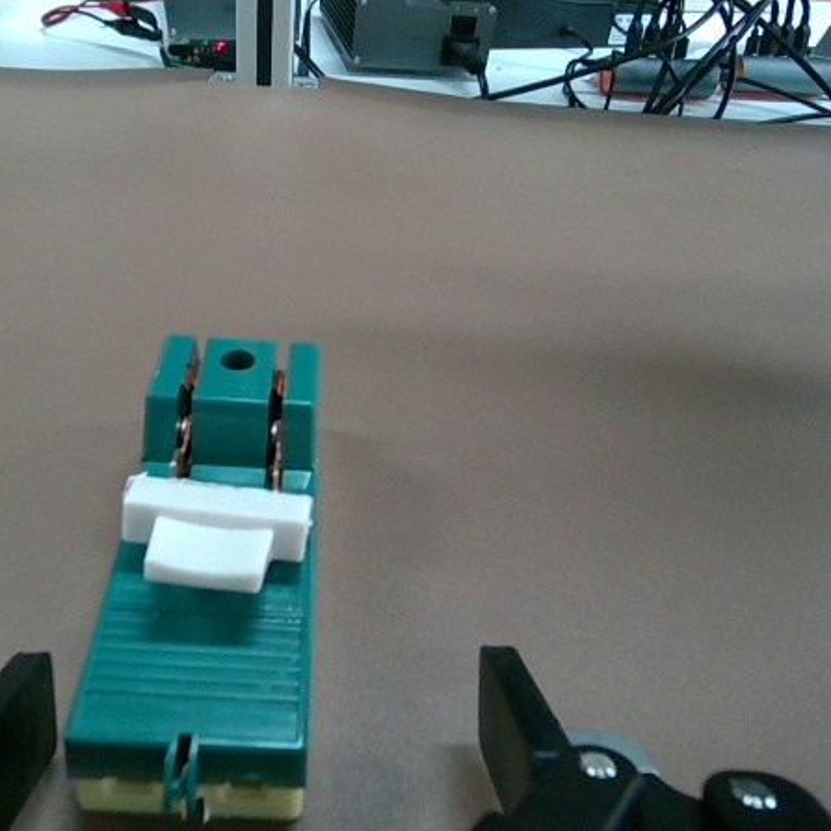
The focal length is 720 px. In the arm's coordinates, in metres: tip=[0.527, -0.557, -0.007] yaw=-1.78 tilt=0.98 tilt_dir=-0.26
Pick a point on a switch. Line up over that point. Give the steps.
Switch: pixel (207, 590)
Going straight down, the gripper lands at: (271, 665)
Gap right in the image ≈ -0.014 m
Gap up in the image ≈ -0.003 m
Image right, in the arm's axes = (cos(yaw), sin(yaw)) = (cos(-1.78), sin(-1.78)) = (-0.208, -0.978)
Image up, in the arm's axes = (-sin(yaw), cos(yaw)) = (0.978, -0.208)
Move = gap right × image right + gap up × image up = -0.014 × (-0.208, -0.978) + (-0.003) × (0.978, -0.208) = (0.000, 0.014) m
Target = tip + move = (0.527, -0.557) + (0.000, 0.014) = (0.527, -0.543) m
Length of the move = √(0.000² + 0.014²) = 0.014 m
Lined up to begin with (within 0.02 m)? 0.014 < 0.02, so yes
